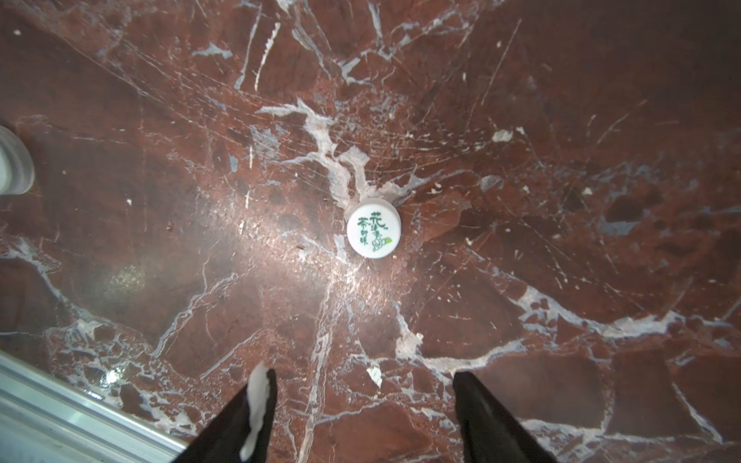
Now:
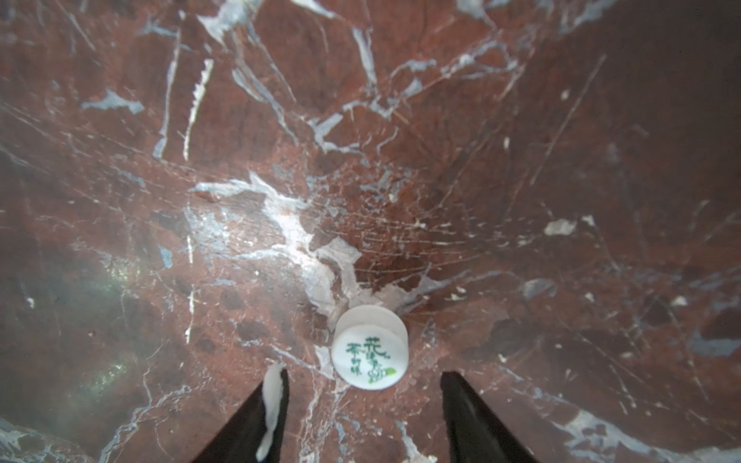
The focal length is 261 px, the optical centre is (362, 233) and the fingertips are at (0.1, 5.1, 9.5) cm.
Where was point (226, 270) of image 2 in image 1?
[275, 173]
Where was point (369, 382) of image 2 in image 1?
[372, 251]
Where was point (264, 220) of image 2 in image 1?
[304, 134]
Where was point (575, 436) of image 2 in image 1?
[525, 310]
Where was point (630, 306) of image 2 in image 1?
[554, 196]
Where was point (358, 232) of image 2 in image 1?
[368, 141]
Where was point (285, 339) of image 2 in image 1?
[313, 229]
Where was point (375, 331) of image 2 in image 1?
[378, 208]
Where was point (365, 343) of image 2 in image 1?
[370, 217]
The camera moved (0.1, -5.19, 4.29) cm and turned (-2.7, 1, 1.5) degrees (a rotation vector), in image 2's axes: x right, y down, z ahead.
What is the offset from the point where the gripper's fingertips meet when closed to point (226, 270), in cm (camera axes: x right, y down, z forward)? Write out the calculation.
In image 1: (275, 173)
Lens distortion: small
With the camera's turn undone = (275, 173) rotated by (2.7, -1, -1.5) degrees = (267, 162)
Parallax in y = 162 - 270 = -108 px
Pixels from centre = 162 - 233 = -71 px
Depth = (focal length * move down - pixels from centre * move ahead) / parallax = (261 * (-5.19) - (-71) * 4.29) / (-108) = (-1354.59 - (-304.59)) / (-108) = -1050 / (-108) = 9.7 cm
Right of the camera = (x - centre x) * depth / focal length = (226 - 362) * 9.7 / 261 = -5.1 cm
Down from the camera = (y - centre y) * depth / focal length = (270 - 233) * 9.7 / 261 = 1.4 cm
Offset = (right, down, depth) - fingertips = (-5.1, 1.4, 9.7) - (0.1, 5.1, 9.5) = (-5.2, -3.7, 0.2) cm
If I closed now, would that point be between the fingertips? no
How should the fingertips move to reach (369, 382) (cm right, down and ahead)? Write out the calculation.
In image 1: (372, 251)
Lens distortion: small
With the camera's turn undone = (372, 251) rotated by (2.7, -1, -1.5) degrees = (368, 238)
Parallax in y = 238 - 382 = -144 px
Pixels from centre = 238 - 233 = 5 px
Depth = (focal length * move down - pixels from centre * move ahead) / parallax = (261 * (-5.19) - 5 * 4.29) / (-144) = (-1354.59 - 21.45) / (-144) = -1376.04 / (-144) = 9.6 cm
Right of the camera ~ 0.3 cm
Down from the camera ~ 5.1 cm
Offset = (right, down, depth) - fingertips = (0.3, 5.1, 9.6) - (0.1, 5.1, 9.5) = (0.2, 0.0, 0.1) cm
If I closed now, would that point be between the fingertips? yes
